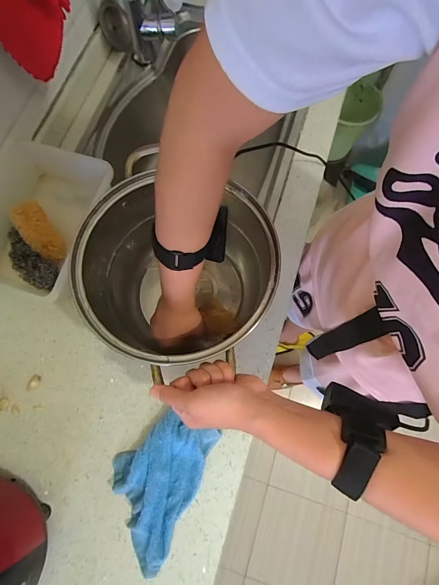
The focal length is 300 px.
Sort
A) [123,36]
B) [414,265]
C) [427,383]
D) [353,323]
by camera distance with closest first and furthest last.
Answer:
1. [414,265]
2. [427,383]
3. [353,323]
4. [123,36]

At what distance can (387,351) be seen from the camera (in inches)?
13.26

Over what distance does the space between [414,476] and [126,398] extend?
39.2 centimetres

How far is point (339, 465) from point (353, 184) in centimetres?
129.4

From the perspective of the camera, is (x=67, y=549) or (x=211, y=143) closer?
(x=211, y=143)

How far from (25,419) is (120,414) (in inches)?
5.93

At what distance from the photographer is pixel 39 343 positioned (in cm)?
50.8

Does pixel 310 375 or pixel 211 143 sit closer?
pixel 211 143

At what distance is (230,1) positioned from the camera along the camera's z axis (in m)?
0.16

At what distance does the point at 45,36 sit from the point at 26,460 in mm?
622

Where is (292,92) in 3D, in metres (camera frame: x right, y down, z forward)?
(0.044, -0.120, 0.179)

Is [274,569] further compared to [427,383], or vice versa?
[274,569]

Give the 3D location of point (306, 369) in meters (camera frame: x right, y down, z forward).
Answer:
(0.204, 0.181, 0.703)

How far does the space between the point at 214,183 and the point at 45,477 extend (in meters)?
0.49

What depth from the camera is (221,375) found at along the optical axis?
0.32 meters

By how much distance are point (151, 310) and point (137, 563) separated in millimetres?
367

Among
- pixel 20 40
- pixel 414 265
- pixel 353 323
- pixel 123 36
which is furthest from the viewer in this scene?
pixel 123 36

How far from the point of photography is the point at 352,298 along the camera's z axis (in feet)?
1.21

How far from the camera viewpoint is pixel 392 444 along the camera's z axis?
0.844ft

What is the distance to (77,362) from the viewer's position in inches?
19.59

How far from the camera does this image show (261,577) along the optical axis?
103.2 centimetres

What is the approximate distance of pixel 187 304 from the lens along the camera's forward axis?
1.262ft

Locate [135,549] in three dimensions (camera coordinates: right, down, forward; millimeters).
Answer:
(-120, 364, 424)
